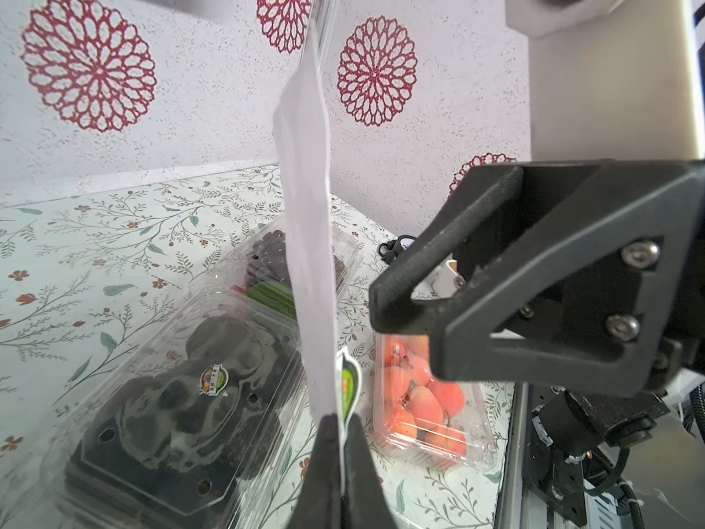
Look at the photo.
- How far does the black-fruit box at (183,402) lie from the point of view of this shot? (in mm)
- Roughly 227 millimeters
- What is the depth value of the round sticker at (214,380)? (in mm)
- Roughly 239 millimeters
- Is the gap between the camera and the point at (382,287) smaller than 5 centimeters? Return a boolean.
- False
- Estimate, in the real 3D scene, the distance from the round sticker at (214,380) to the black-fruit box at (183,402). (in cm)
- Roughly 2.5 centimeters
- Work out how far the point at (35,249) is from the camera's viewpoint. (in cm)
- Roughly 36.1 centimeters
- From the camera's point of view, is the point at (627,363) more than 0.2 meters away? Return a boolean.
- False
